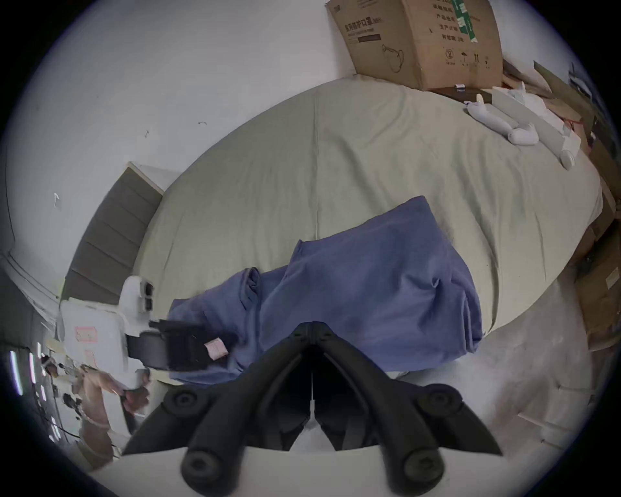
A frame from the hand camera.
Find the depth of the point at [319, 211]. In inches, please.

Roughly 10.7 inches

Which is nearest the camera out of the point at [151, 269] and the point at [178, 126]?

The point at [151, 269]

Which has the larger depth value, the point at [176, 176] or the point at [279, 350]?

The point at [176, 176]

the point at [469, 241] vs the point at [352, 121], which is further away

The point at [352, 121]

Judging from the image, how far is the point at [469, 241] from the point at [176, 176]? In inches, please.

Roughly 58.3 inches

